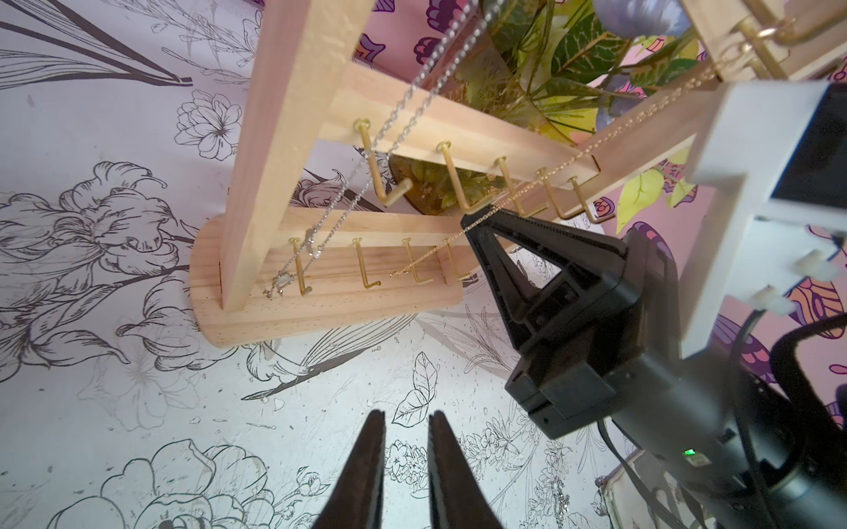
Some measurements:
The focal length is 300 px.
(1) To set a cup at the far right of the pair in the image, next to which object should it go, the hook seen at x=363, y=124 or the flower seen at x=207, y=124?
Solution: the hook
(2) Suppose something hits the hook seen at x=363, y=124 on the side next to the flower seen at x=207, y=124. Does the hook seen at x=363, y=124 move left or right in the image?
Solution: right
